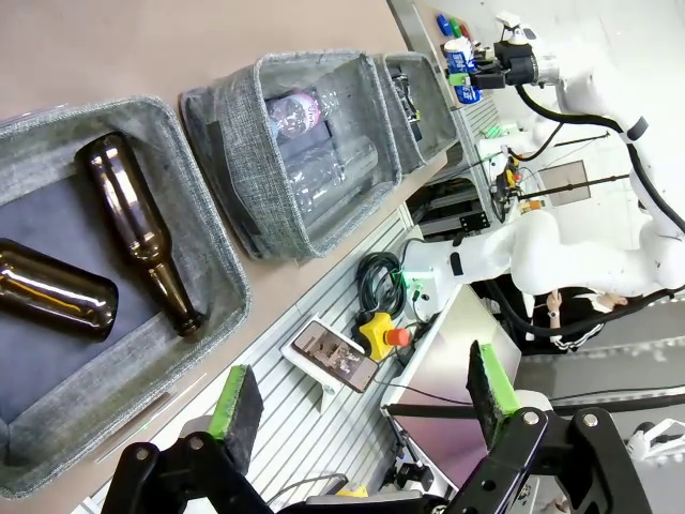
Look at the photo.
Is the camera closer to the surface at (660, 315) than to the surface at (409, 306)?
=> No.
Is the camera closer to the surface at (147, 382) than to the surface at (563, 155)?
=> Yes.
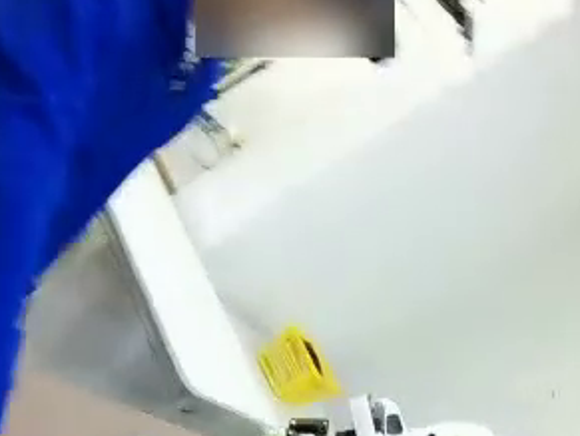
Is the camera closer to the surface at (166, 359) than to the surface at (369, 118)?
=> Yes.
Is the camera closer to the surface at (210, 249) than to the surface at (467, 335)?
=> Yes.
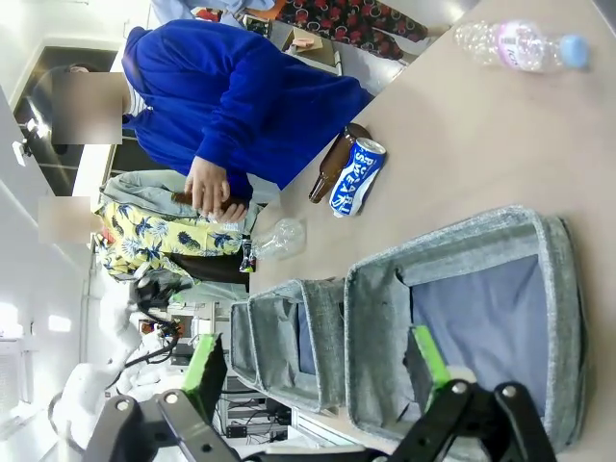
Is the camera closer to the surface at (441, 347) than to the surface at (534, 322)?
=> No.
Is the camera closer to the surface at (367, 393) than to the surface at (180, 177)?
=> Yes.
